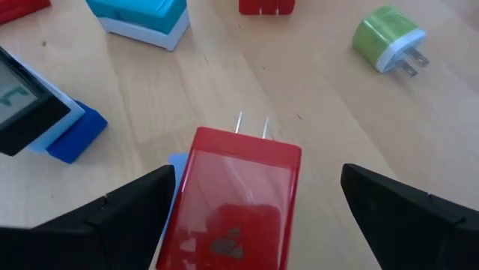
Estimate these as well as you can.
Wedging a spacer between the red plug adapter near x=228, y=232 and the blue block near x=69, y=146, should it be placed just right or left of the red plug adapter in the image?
Left.

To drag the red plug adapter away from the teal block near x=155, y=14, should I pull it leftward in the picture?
No.

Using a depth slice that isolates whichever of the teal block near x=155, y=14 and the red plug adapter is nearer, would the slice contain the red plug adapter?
Yes.

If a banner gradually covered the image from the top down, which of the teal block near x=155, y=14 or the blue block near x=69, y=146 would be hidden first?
The teal block.

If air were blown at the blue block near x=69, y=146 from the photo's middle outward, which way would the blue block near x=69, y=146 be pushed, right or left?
Left.

